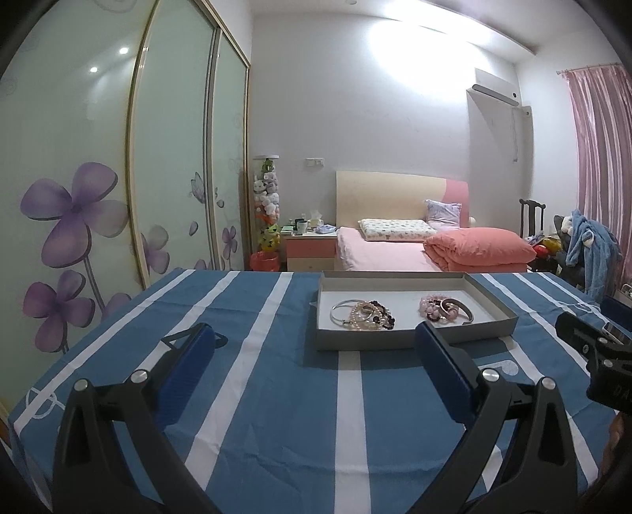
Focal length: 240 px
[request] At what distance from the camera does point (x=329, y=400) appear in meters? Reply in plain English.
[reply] The camera sees point (x=329, y=400) at a depth of 0.23 meters.
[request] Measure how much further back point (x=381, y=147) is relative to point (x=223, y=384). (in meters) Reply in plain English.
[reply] From the viewpoint, point (x=381, y=147) is farther than point (x=223, y=384) by approximately 1.96 meters.
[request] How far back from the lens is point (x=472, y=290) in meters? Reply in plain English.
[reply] The depth of point (x=472, y=290) is 0.43 meters.
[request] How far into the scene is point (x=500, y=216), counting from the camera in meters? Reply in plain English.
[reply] Point (x=500, y=216) is at a depth of 2.35 meters.
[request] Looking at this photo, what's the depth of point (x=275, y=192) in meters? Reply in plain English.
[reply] The distance from the camera to point (x=275, y=192) is 2.18 meters.
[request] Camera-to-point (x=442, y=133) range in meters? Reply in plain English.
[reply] Point (x=442, y=133) appears at a camera distance of 2.12 meters.
